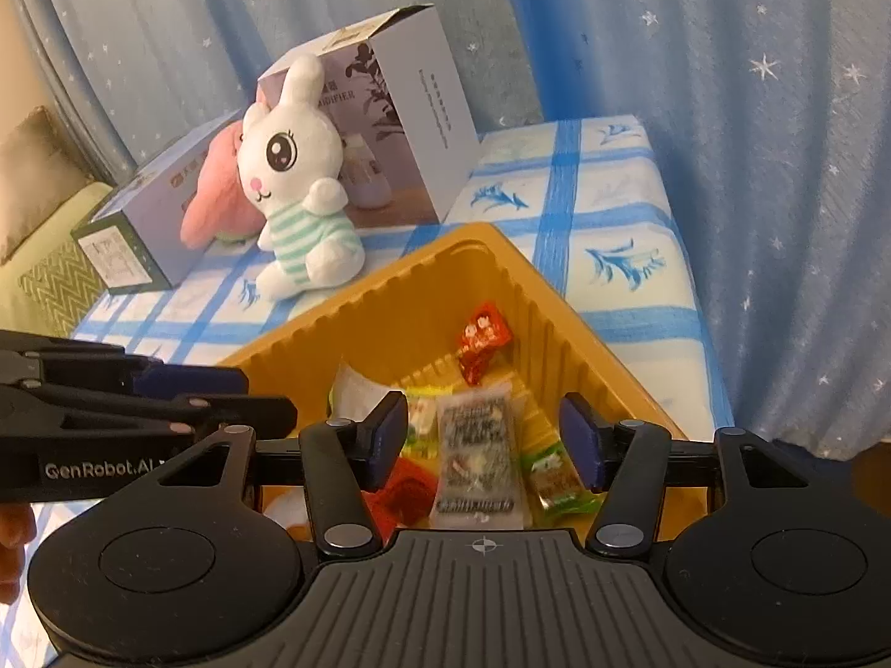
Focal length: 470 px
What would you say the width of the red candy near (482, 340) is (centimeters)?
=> Best guess: 2.3 centimeters.
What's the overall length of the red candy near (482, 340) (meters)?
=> Roughly 0.041 meters.
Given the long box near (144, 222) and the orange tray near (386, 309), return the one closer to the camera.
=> The orange tray is closer to the camera.
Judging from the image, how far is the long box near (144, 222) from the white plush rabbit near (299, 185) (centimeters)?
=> About 29.4 centimeters.
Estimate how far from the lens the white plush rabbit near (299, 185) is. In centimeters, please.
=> Roughly 33.2 centimeters from the viewpoint.
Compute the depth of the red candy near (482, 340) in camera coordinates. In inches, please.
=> 10.4 inches.
